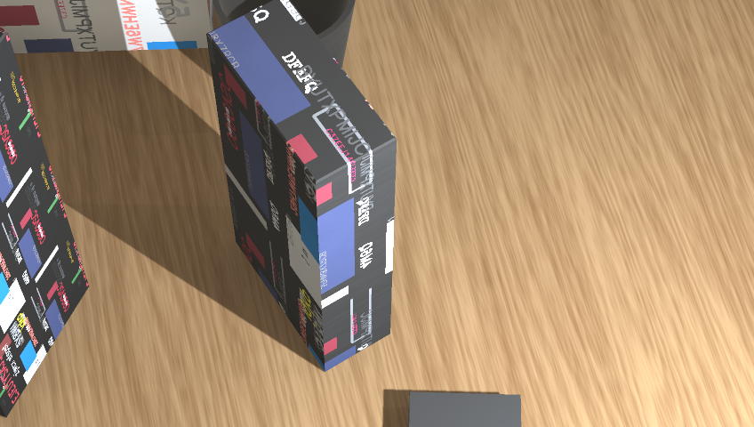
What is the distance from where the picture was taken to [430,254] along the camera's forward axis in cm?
83.5

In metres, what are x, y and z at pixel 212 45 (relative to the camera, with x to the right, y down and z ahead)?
(-0.068, -0.069, 0.679)

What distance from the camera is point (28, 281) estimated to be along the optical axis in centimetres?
74.9

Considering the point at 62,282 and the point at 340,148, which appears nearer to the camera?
the point at 340,148

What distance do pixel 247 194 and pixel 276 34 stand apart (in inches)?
4.14

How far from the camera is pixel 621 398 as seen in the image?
0.80 m

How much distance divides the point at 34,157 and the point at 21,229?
0.04 m

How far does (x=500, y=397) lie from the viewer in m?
0.78

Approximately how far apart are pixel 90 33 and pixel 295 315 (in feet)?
0.66

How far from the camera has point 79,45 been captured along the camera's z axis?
2.915 feet

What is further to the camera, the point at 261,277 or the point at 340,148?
the point at 261,277

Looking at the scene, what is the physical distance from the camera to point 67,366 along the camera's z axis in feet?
2.63

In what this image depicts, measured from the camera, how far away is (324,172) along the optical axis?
0.65 metres

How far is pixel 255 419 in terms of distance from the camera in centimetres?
79.0

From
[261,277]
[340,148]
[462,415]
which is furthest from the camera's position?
[261,277]

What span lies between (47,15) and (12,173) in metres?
0.20

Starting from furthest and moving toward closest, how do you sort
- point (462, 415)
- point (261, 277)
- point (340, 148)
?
point (261, 277), point (462, 415), point (340, 148)

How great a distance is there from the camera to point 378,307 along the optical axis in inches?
30.59

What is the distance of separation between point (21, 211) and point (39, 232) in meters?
0.03

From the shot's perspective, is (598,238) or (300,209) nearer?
(300,209)

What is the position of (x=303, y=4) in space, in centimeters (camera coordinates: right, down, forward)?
(-3.8, -10.9, 86.3)

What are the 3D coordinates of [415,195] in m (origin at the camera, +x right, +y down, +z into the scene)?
(0.020, -0.009, 0.852)

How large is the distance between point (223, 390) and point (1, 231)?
151mm
